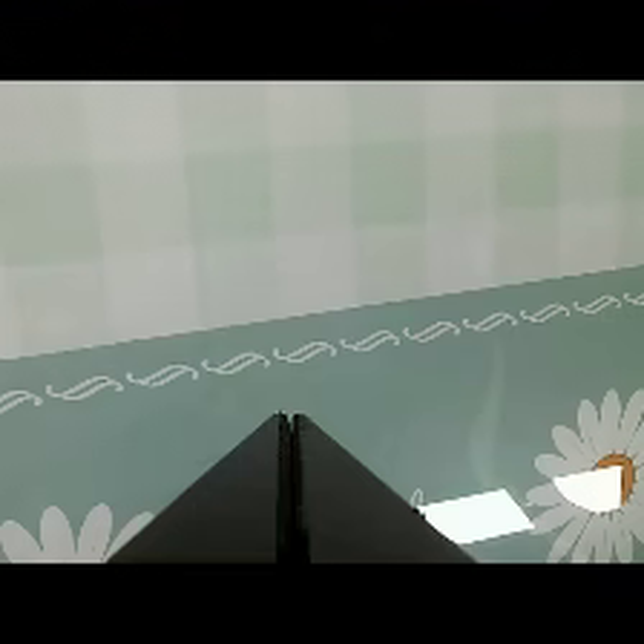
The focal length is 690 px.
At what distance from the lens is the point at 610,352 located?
0.409 m

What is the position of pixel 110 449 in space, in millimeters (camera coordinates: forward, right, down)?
(322, -88, 54)

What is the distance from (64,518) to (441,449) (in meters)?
0.200

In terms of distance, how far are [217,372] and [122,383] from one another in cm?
4.4

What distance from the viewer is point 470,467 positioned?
0.394 metres

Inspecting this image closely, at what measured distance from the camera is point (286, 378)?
0.344m

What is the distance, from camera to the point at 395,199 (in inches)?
13.41

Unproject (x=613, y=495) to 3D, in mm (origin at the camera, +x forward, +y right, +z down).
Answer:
(438, 199, 103)

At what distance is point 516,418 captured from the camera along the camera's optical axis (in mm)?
397

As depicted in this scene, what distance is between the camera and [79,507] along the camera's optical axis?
0.323 meters

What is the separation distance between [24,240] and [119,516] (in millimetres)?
136

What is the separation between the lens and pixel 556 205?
1.222ft

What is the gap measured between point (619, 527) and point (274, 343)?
0.894 ft

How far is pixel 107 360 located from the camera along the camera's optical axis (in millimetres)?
313

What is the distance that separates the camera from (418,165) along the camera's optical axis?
0.341 meters

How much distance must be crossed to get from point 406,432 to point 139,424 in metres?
0.143

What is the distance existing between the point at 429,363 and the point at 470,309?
3.6 centimetres

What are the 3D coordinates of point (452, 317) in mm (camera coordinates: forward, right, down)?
(368, 81, -8)
